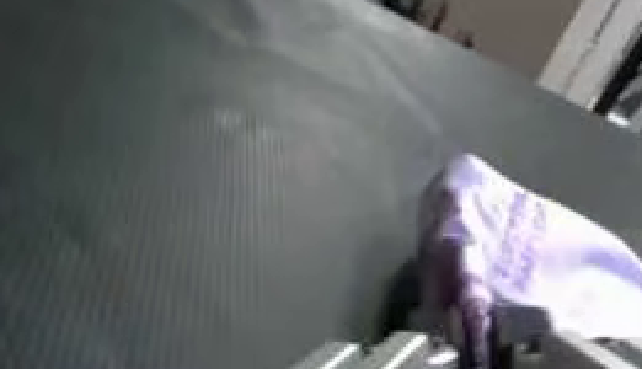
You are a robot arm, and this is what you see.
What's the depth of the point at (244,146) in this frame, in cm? 30.2cm
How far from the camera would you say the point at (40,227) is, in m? 0.221m
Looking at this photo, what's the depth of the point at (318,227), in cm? 28.0cm
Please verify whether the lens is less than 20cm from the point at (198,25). no
